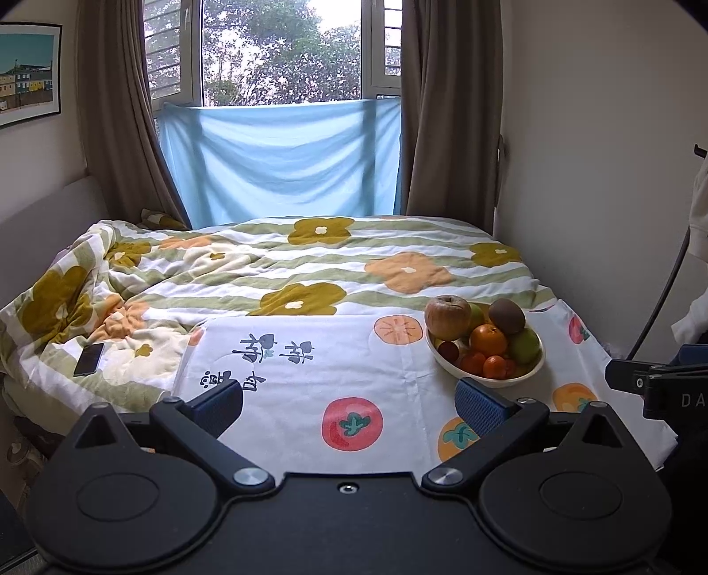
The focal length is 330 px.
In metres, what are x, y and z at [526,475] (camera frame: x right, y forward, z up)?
(0.038, 0.057, -0.036)

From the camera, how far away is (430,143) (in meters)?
1.419

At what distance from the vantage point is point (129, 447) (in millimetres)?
63

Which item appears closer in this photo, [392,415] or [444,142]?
[392,415]

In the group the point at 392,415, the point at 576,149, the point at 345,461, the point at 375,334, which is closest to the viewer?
the point at 345,461

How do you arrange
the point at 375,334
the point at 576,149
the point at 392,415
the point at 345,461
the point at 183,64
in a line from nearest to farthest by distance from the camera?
1. the point at 345,461
2. the point at 392,415
3. the point at 375,334
4. the point at 576,149
5. the point at 183,64

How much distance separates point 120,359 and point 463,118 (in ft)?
5.601

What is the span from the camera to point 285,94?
4.641 feet

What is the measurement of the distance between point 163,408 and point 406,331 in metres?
0.480

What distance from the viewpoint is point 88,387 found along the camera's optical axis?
613mm

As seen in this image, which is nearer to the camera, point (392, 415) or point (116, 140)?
point (392, 415)

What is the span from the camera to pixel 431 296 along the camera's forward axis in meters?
0.966

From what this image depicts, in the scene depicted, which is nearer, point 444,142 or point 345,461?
point 345,461

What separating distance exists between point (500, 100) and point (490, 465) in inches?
68.51

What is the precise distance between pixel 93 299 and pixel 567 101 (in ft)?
5.897

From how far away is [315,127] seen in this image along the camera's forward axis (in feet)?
4.935

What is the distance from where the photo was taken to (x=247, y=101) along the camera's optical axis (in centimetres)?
140.8

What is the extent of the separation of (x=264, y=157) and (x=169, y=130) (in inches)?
22.65

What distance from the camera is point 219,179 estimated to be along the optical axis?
1.586 m

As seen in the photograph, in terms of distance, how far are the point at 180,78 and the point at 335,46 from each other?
0.820m

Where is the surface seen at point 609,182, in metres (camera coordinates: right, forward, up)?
(0.839, 0.758, 0.399)

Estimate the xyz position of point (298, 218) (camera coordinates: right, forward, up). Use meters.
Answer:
(-0.225, 1.452, 0.399)

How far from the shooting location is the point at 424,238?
4.242 ft
